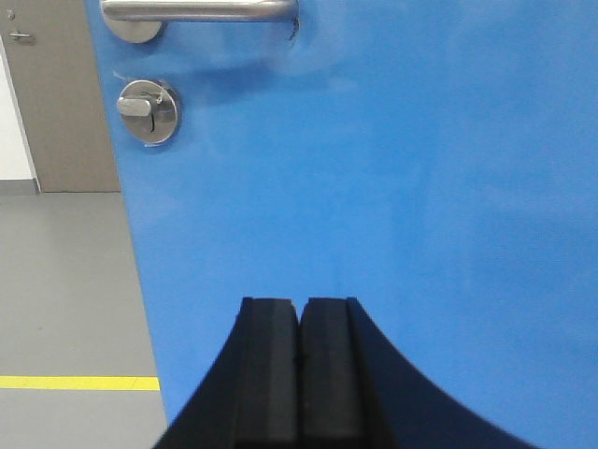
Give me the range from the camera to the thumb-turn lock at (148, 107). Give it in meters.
0.362 m
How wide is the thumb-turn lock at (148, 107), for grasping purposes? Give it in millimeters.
51 mm
